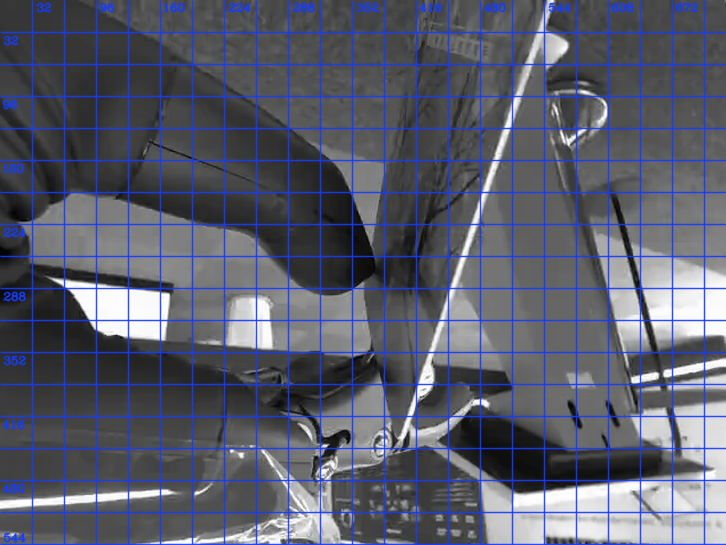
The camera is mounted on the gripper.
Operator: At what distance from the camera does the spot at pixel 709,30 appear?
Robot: Approximately 122.3cm.
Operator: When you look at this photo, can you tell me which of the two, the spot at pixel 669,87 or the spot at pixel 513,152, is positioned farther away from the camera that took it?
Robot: The spot at pixel 669,87.
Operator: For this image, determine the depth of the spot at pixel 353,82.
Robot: Estimated at 133.3cm.
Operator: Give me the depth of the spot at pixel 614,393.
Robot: Depth: 91.2cm.
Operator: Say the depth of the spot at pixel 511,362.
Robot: I'd say 92.8cm.
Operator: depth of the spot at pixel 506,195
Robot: Close to 102.6cm.
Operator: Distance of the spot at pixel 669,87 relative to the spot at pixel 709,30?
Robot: ~20.4cm
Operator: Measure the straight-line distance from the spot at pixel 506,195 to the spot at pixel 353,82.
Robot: Roughly 57.2cm in a straight line.
